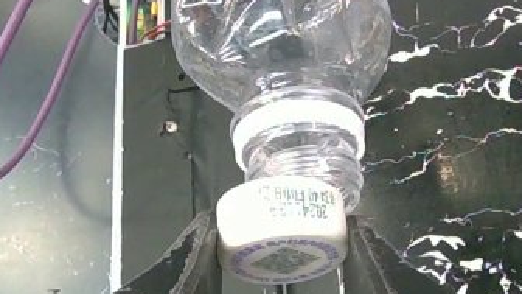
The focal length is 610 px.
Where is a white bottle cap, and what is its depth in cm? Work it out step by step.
Position in the image: (280, 224)
Edge pixels: (219, 231), (347, 231)
Size in the image = 347 - 219 = 128 px
True size: about 2.7 cm
Depth = focal length * true size / size in the image = 610 * 2.7 / 128 = 12.9 cm
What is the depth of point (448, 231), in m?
0.402
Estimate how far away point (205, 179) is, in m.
0.459
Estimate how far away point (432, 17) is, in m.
0.453
